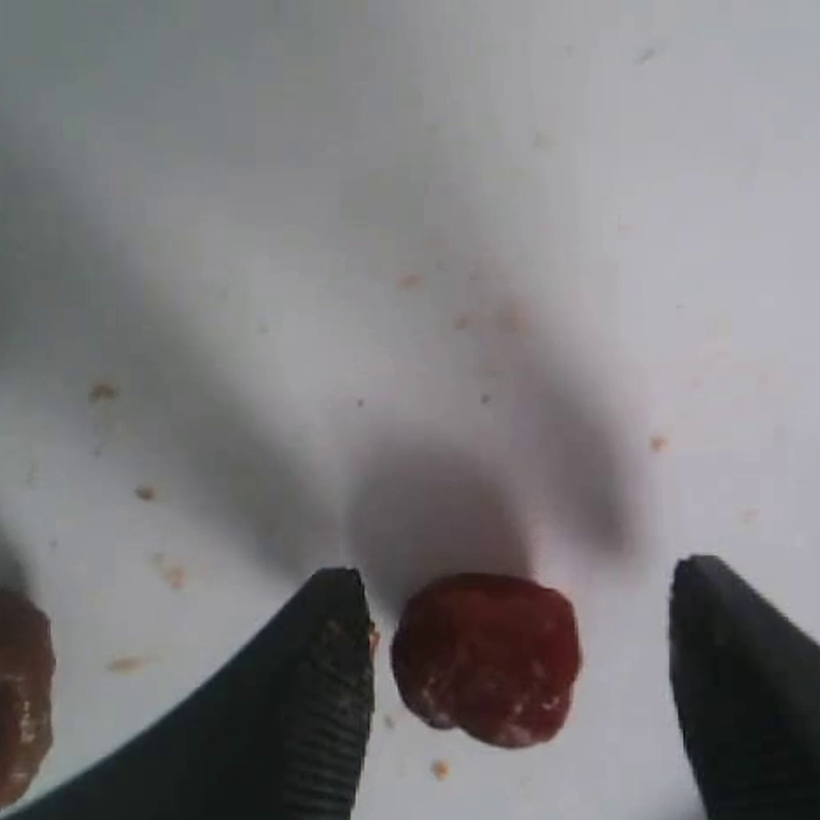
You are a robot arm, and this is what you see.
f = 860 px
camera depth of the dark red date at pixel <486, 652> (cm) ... 12
